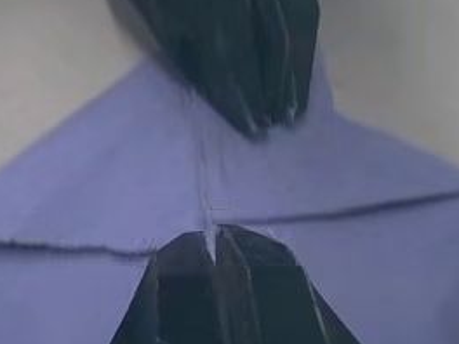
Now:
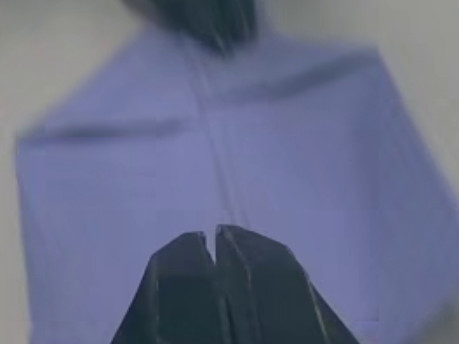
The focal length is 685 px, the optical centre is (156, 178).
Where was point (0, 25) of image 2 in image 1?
out of view
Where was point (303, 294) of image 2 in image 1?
on the gripper
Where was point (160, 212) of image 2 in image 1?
out of view
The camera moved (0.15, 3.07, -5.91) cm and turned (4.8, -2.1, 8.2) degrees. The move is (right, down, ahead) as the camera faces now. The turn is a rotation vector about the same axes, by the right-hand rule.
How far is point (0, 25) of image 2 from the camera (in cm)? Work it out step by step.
Same point in image 1: out of view, so can't triangulate
Estimated depth ≈ 20.3 cm
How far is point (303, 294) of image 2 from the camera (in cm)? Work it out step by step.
Same point in image 1: it moves with the camera, so can't triangulate
Estimated depth ≈ 7.5 cm
